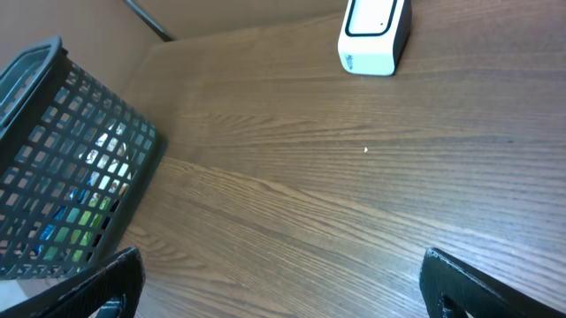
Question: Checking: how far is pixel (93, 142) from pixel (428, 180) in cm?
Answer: 56.5 cm.

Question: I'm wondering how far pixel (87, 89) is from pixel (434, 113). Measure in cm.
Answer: 57.3 cm.

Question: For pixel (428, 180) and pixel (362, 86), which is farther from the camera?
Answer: Pixel (362, 86).

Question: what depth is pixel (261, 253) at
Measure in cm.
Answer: 43.4 cm.

